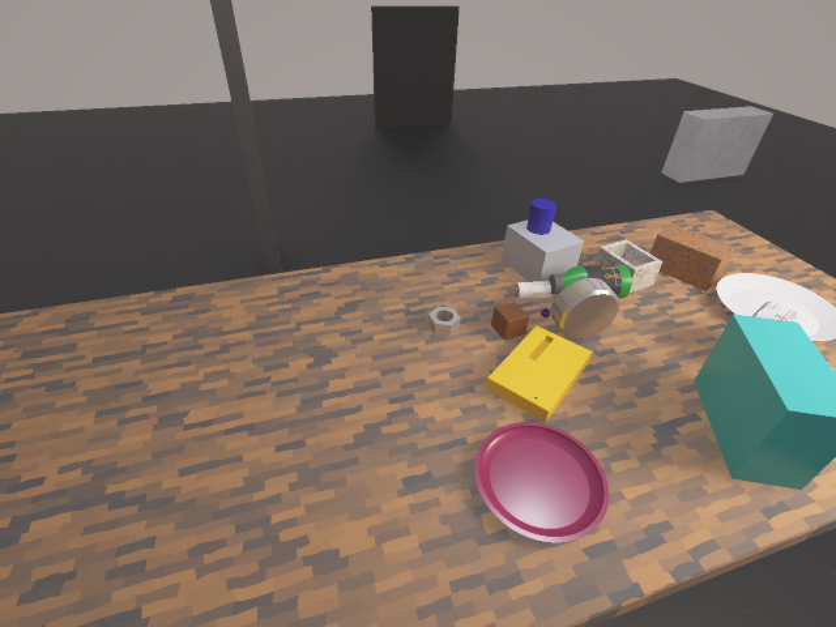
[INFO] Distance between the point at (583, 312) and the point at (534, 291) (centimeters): 10.5
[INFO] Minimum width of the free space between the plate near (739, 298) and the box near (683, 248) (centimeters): 0.8
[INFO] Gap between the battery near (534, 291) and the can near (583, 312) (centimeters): 5.9
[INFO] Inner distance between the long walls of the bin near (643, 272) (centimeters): 4.5
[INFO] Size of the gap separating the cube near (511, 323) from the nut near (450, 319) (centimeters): 4.6
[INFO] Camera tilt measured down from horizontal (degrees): 39
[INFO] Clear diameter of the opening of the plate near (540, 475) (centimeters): 12.3
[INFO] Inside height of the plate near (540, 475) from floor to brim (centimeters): 0.8
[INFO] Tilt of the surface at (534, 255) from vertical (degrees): 1
